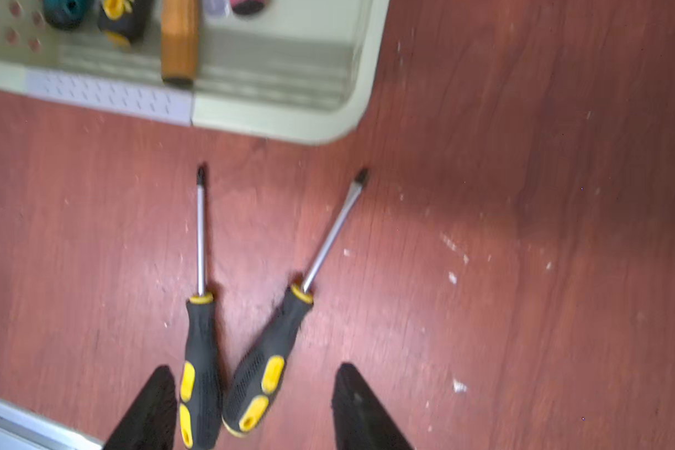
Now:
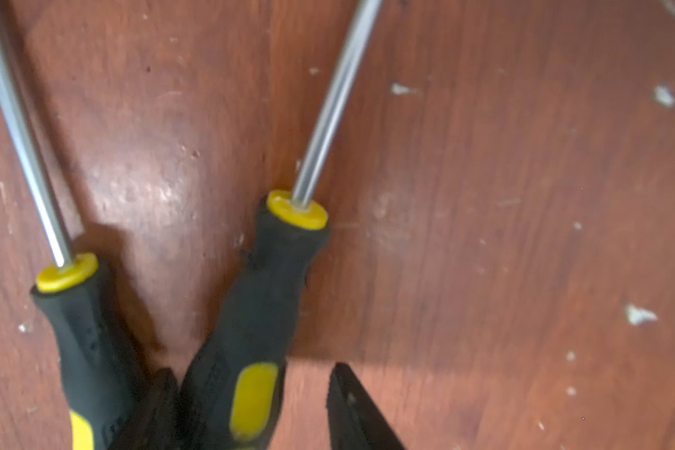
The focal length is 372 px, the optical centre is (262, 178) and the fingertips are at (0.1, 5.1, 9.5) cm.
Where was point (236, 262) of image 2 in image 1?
[272, 312]
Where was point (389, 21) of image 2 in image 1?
[344, 226]
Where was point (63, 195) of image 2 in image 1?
[204, 266]
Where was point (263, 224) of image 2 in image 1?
[288, 296]
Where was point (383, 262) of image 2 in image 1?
[336, 327]
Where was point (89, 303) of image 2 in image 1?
[208, 312]
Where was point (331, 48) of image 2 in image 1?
[321, 231]
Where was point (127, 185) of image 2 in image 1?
[232, 267]
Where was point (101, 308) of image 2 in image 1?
[210, 317]
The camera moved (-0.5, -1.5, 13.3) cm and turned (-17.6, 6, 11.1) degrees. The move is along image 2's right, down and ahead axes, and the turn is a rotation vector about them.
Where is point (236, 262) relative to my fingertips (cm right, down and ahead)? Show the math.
Match in image 1: (272, 312)
Lens distortion: small, but non-square pixels can throw off triangulation
Depth by eye ≈ 9.8 cm
Right of the camera = (x − centre x) × depth / focal length = (236 − 262) × 9.8 / 372 = -0.7 cm
Down from the camera = (y − centre y) × depth / focal length = (262 − 178) × 9.8 / 372 = 2.2 cm
Offset = (right, down, depth) − fingertips = (-0.7, 2.2, 9.8) − (0.1, 5.1, 9.5) = (-0.8, -2.9, 0.3) cm
Would closing now pinch that exact spot? no
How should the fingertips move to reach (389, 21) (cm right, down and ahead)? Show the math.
Match in image 1: (344, 226)
Lens distortion: small
With the camera's turn undone = (344, 226) rotated by (17.6, -6, -11.1) degrees = (301, 99)
Parallax in x = 301 − 389 = -88 px
Pixels from centre = 301 − 262 = 39 px
Depth = (focal length × move right − pixels from centre × move ahead) / parallax = (372 × (-0.5) − 39 × 13.3) / (-88) = (-186 − 518.7) / (-88) = -704.7 / (-88) = 8.0 cm
Right of the camera ≈ 2.7 cm
Down from the camera ≈ -3.1 cm
Offset = (right, down, depth) − fingertips = (2.7, -3.1, 8.0) − (0.1, 5.1, 9.5) = (2.6, -8.2, -1.5) cm
Would closing now pinch that exact spot? no
